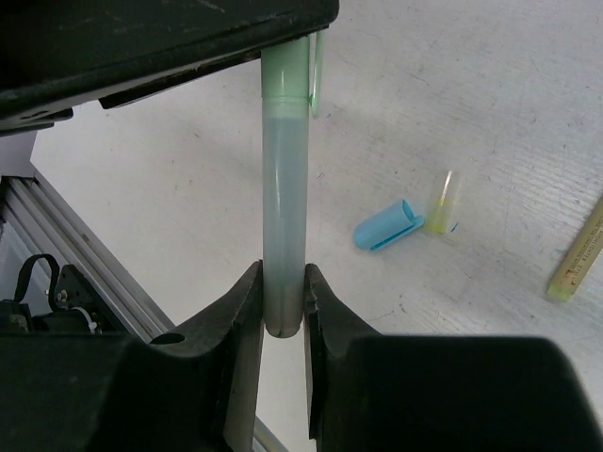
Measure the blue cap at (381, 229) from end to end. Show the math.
Physical size ≈ 4.1 cm
Endpoints: (355, 244), (412, 212)
Size in pixels = √((412 - 355)² + (244 - 212)²) = 65 px
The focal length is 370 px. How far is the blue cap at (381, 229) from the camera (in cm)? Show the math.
Distance from the camera = focal length · physical size / size in pixels = 370 · 4.1 / 65 = 23.3 cm
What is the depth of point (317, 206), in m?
0.28
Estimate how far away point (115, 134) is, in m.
0.42
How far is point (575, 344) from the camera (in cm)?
19.6
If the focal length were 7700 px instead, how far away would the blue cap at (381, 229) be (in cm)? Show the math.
Distance from the camera = focal length · physical size / size in pixels = 7700 · 4.1 / 65 = 485.7 cm
